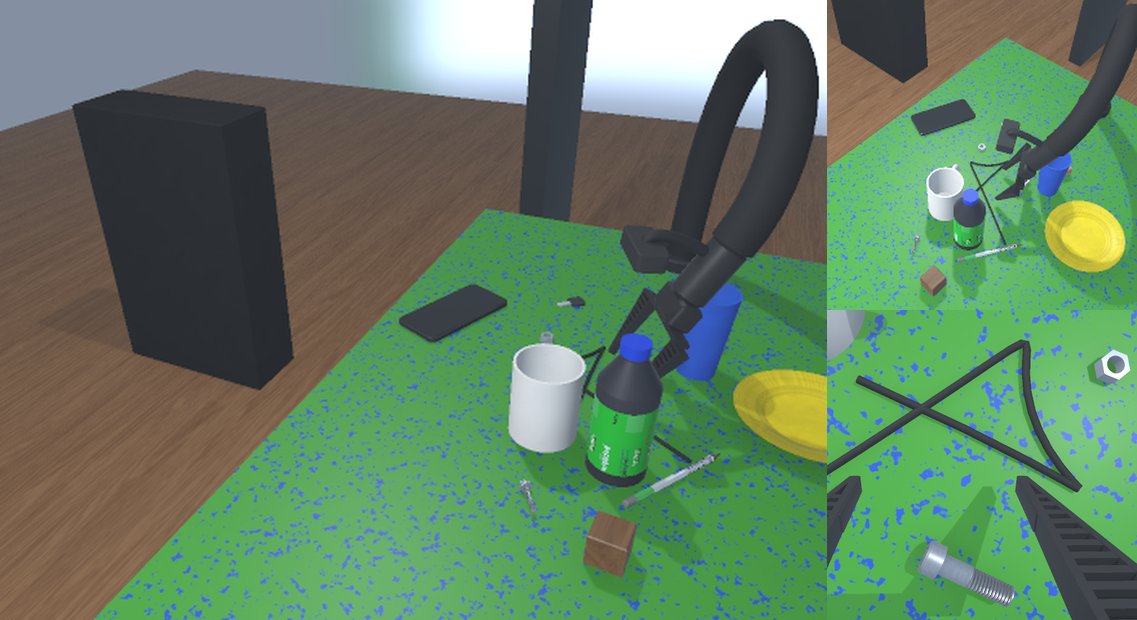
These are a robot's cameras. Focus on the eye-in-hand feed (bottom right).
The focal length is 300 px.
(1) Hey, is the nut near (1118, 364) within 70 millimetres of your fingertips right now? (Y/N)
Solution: N
